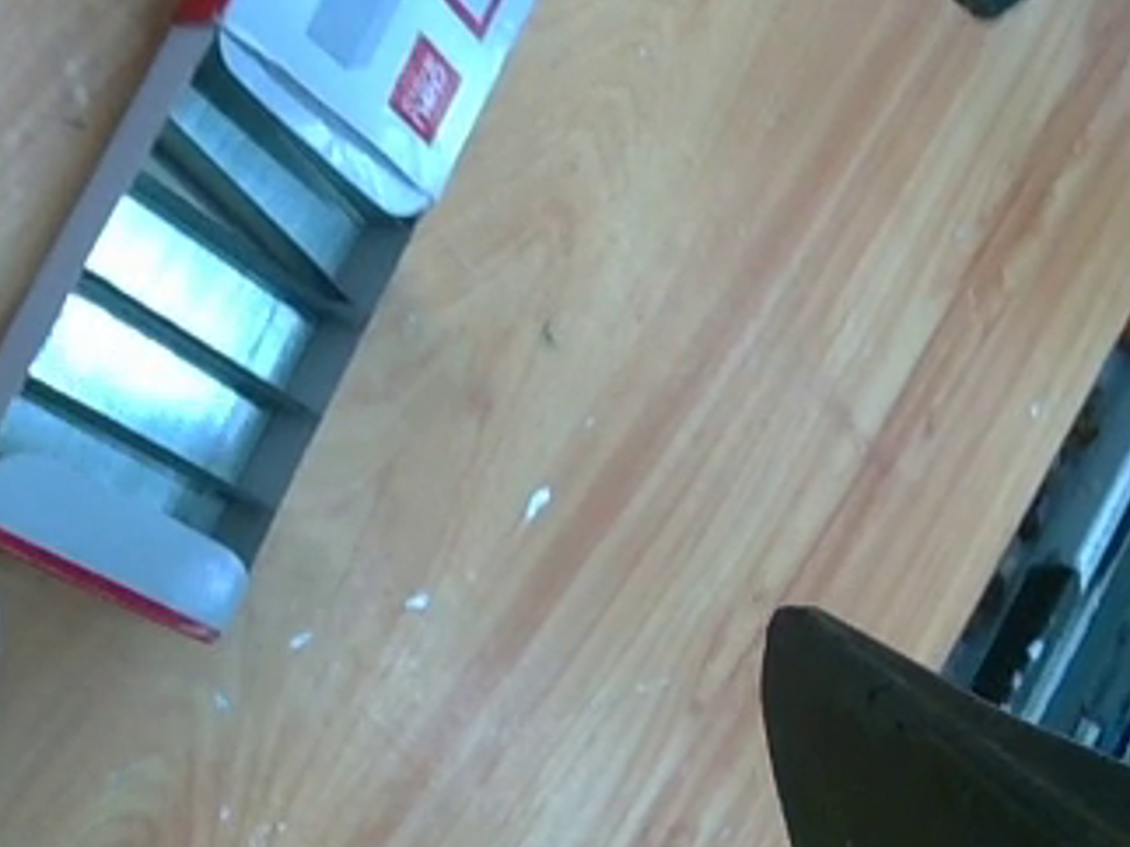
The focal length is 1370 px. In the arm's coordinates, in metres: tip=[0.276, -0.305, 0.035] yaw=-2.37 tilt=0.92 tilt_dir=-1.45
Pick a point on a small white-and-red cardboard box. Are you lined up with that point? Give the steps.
Small white-and-red cardboard box: pixel (131, 435)
Spot straight below the gripper: (254, 572)
Gap right in the picture ≈ -0.015 m
Gap up in the picture ≈ 0.017 m
Picture right, in the arm's axes = (cos(yaw), sin(yaw)) = (cos(-2.37), sin(-2.37)) = (-0.717, -0.697)
Picture up, in the arm's axes = (-sin(yaw), cos(yaw)) = (0.697, -0.717)
Move = gap right * picture right + gap up * picture up = -0.015 * (-0.717, -0.697) + 0.017 * (0.697, -0.717) = (0.023, -0.002) m
Target = tip + move = (0.276, -0.305) + (0.023, -0.002) = (0.299, -0.307) m
Distance to move = sqrt(0.023^2 + (-0.002)^2) = 0.023 m
Lined up (within 0.02 m)? 0.023 >= 0.02, so no
